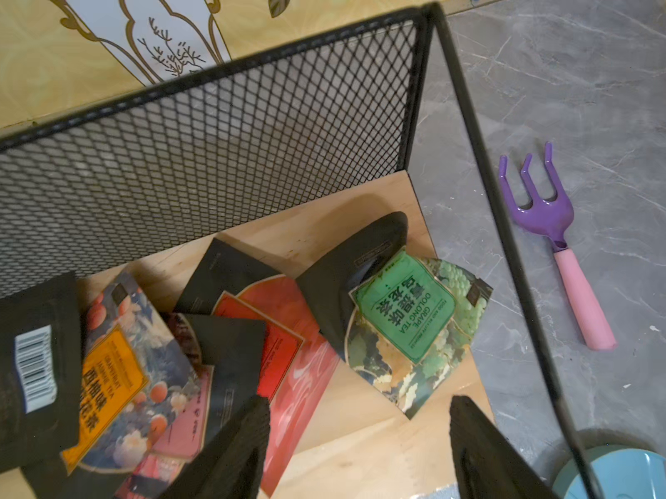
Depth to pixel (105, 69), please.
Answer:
Roughly 36.9 centimeters.
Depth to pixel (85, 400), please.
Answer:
Roughly 14.3 centimeters.
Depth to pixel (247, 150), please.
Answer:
Roughly 12.1 centimeters.
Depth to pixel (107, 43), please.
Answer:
Roughly 34.3 centimeters.
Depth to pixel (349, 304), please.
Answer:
Roughly 13.6 centimeters.
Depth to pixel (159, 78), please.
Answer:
Roughly 39.9 centimeters.
